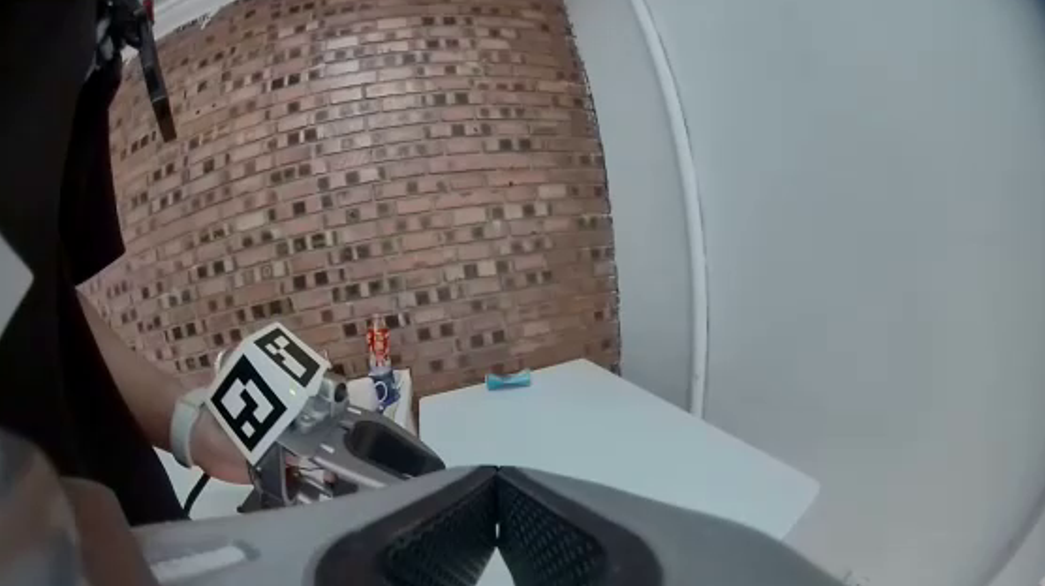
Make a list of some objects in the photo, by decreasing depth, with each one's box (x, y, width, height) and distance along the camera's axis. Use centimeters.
- blue object: [485, 368, 47, 23], 86.0 cm
- blue and white cup: [370, 370, 30, 41], 80.3 cm
- red bottle: [367, 316, 24, 62], 80.0 cm

